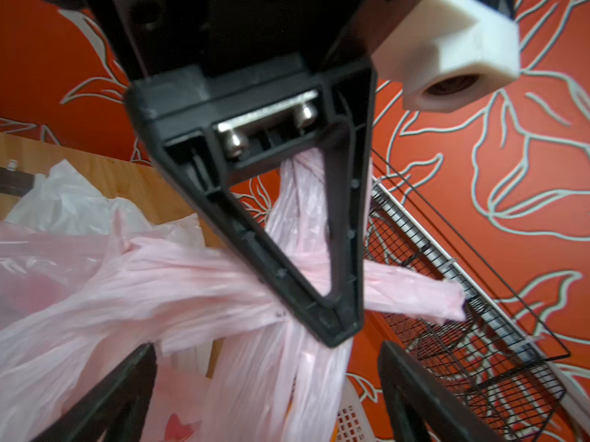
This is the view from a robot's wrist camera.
**Range to the white bag at pixel (63, 199)? Give it in m. Number only.**
0.392

**How far is the white bag at pixel (63, 199) located from the surface at (13, 155)? Give it in m. Number only.**
0.129

**Find the distance between the surface at (57, 224) and the camera. Give it in m. Number only.**
0.373

**What's the length of the vector from the surface at (6, 93) to the surface at (97, 200)? Give it in m. Number only.**
0.255

